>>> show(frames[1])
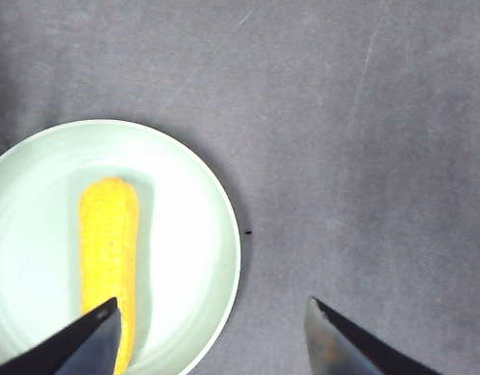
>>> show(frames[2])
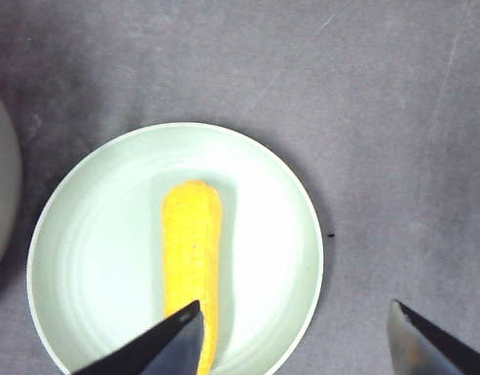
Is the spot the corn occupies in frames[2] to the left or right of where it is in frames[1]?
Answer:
right
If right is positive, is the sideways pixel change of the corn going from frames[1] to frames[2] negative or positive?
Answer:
positive
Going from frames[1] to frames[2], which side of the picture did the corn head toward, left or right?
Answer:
right
